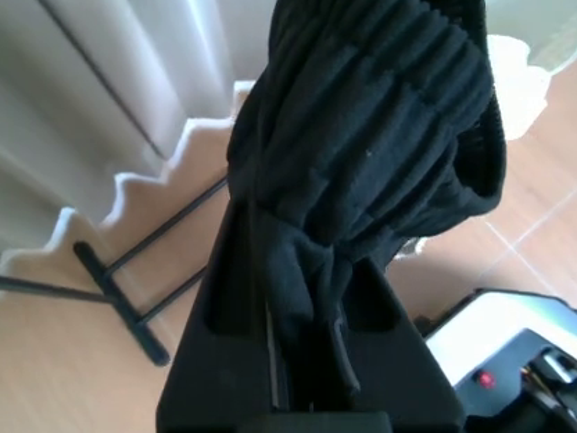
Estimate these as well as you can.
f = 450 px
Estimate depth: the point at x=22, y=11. Somewhere near 597 millimetres.
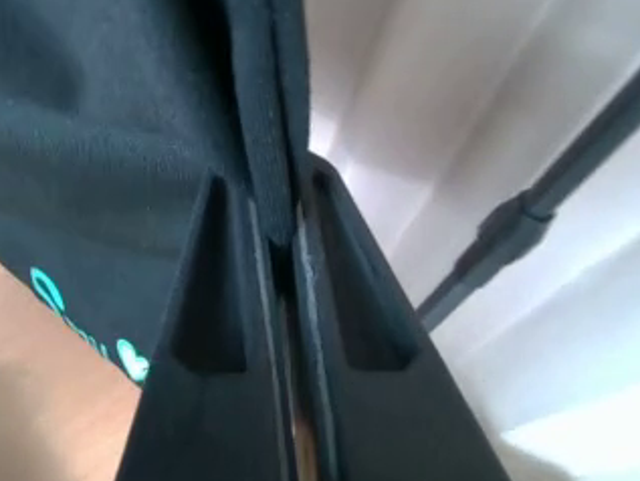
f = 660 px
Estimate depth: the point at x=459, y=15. Somewhere near 707 millimetres.
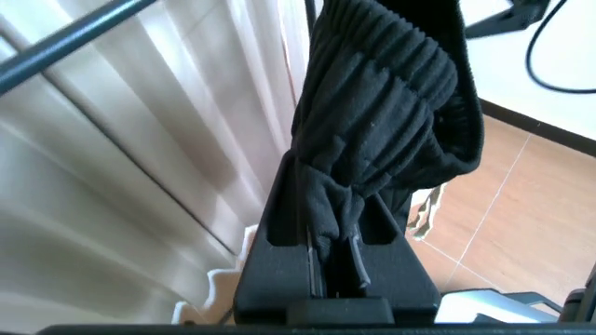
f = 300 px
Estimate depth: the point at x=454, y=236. Somewhere near 1327 millimetres.
